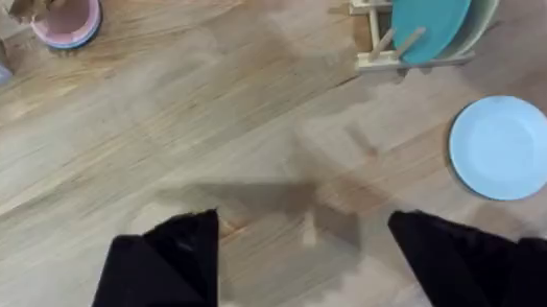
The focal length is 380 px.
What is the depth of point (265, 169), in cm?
42.1
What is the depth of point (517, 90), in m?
0.424
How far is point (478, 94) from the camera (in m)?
0.425
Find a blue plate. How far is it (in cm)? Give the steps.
Pixel: (503, 136)
Opposite edges: (502, 96), (502, 199)
Size in the image = 199 - 96 = 103 px
Physical size ≈ 11.4 cm
Depth = focal length * physical size / size in the image = 380 * 11.4 / 103 = 42.1 cm
